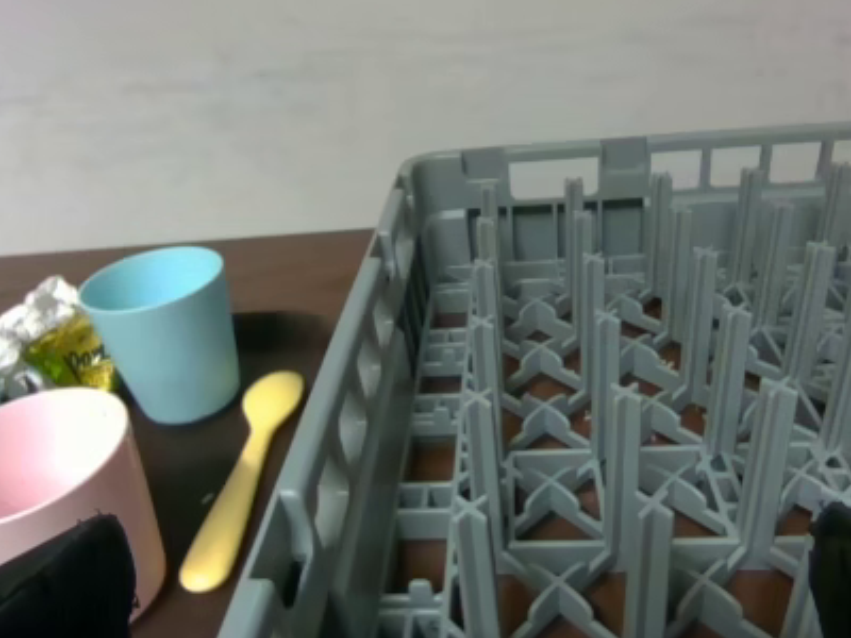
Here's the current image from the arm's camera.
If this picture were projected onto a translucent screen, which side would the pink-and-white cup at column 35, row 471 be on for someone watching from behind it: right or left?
right

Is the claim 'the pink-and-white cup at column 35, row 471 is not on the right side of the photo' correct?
yes

